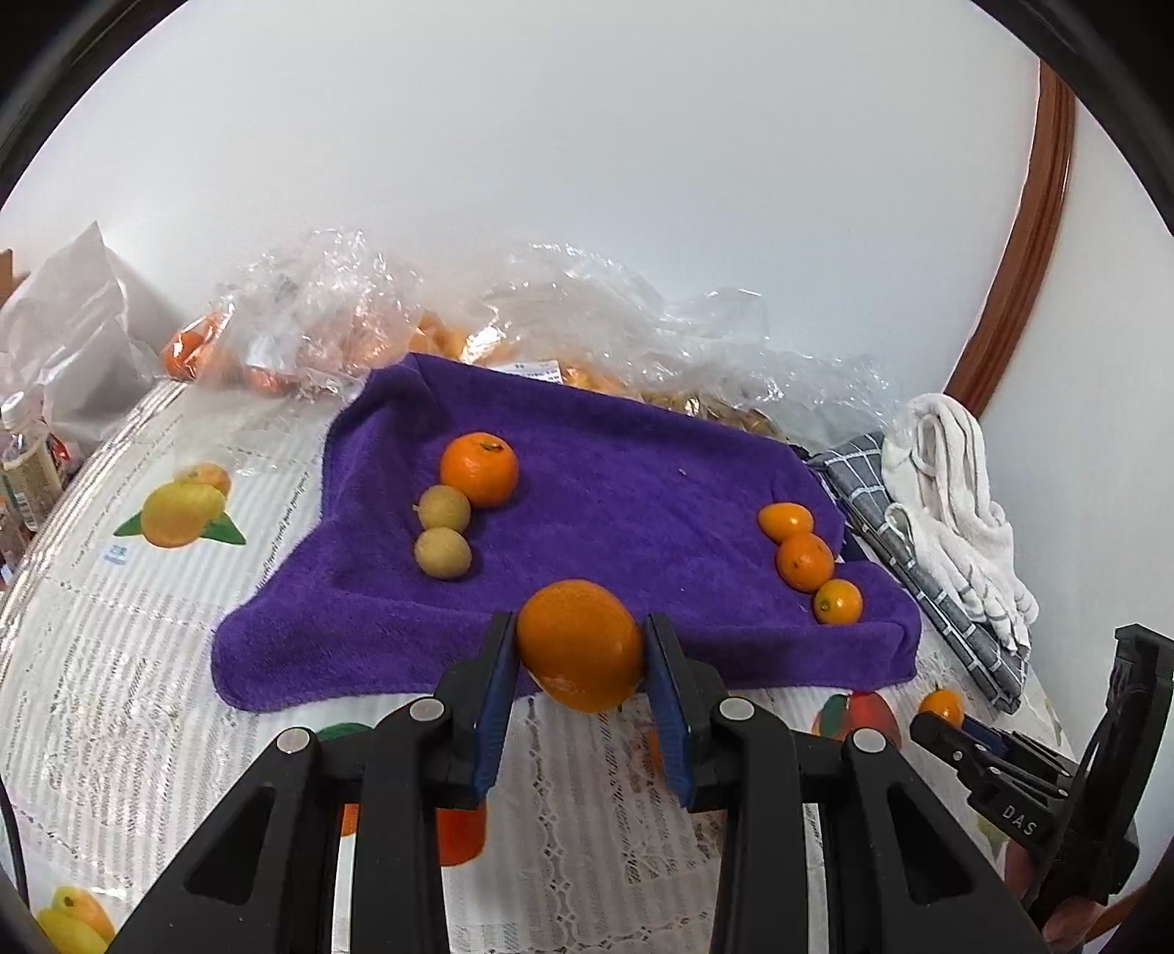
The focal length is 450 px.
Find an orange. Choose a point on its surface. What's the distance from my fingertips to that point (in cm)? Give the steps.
Where the fingertips would meet: pixel (579, 627), depth ≈ 13.1 cm
Orange: pixel (580, 644), depth ≈ 10.1 cm
Forward = object depth − fingertip depth = 10.1 − 13.1 = -3.0 cm
Right of the fingertips ≈ 0.0 cm
Down from the fingertips ≈ -0.4 cm
Total distance = √(forward² + right² + down²) = √((-3.0)² + 0.0² + (-0.4)²) = 3.0 cm
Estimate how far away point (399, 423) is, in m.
0.241
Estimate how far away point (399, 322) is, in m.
0.291
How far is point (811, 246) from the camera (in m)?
0.376
